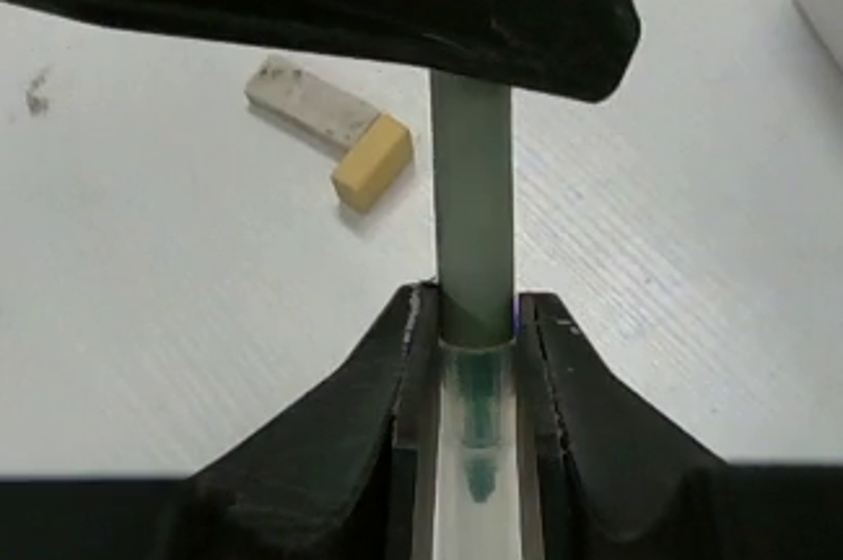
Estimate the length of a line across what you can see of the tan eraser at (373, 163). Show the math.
True size ≈ 3.4 cm
Edges: (343, 198), (404, 127)
Apparent size = √((404 − 343)² + (198 − 127)²) = 94 px
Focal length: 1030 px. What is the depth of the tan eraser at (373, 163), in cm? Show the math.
Distance from the camera = focal length × true size ÷ apparent size = 1030 × 3.4 ÷ 94 = 37.3 cm
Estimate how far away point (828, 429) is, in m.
0.343
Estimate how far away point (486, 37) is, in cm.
12.4
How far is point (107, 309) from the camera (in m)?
0.374
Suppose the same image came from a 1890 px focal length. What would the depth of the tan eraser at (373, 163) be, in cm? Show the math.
Distance from the camera = focal length × true size ÷ apparent size = 1890 × 3.4 ÷ 94 = 68.4 cm
